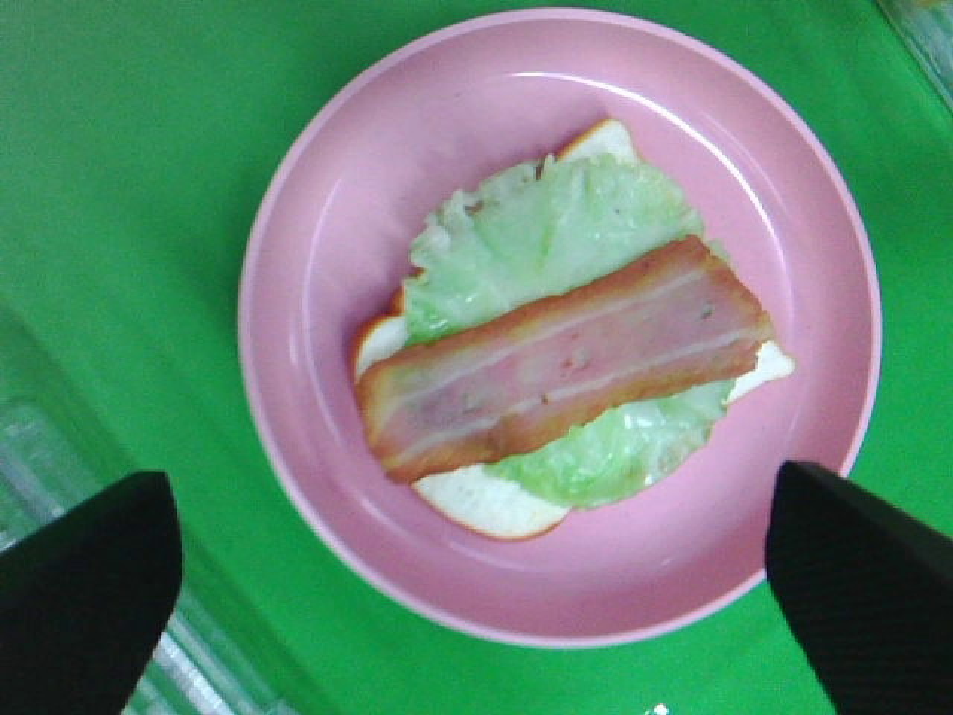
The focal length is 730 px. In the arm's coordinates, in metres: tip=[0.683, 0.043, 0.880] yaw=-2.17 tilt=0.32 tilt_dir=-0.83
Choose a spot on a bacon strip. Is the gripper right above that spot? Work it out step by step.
Bacon strip: pixel (670, 323)
Spot straight below the gripper: (438, 404)
Error right in the image ≈ 0.074 m
Error up in the image ≈ 0.028 m
Image right, in the arm's axes = (cos(yaw), sin(yaw)) = (cos(-2.17), sin(-2.17)) = (-0.564, -0.826)
Image up, in the arm's axes = (-sin(yaw), cos(yaw)) = (0.826, -0.564)
Move = error right × image right + error up × image up = 0.074 × (-0.564, -0.826) + 0.028 × (0.826, -0.564) = (-0.019, -0.077) m
Target = tip + move = (0.683, 0.043) + (-0.019, -0.077) = (0.664, -0.034) m
Distance to move = √((-0.019)² + (-0.077)²) = 0.079 m
Lined up (within 0.02 m)? 0.079 ≥ 0.02, so no
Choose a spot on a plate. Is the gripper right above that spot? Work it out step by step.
Plate: pixel (487, 93)
Spot straight below the gripper: (438, 404)
Error right in the image ≈ 0.016 m
Error up in the image ≈ 0.103 m
Image right, in the arm's axes = (cos(yaw), sin(yaw)) = (cos(-2.17), sin(-2.17)) = (-0.564, -0.826)
Image up, in the arm's axes = (-sin(yaw), cos(yaw)) = (0.826, -0.564)
Move = error right × image right + error up × image up = 0.016 × (-0.564, -0.826) + 0.103 × (0.826, -0.564) = (0.076, -0.071) m
Target = tip + move = (0.683, 0.043) + (0.076, -0.071) = (0.759, -0.028) m
Distance to move = √(0.076² + (-0.071)²) = 0.104 m
Lined up (within 0.02 m)? 0.104 ≥ 0.02, so no
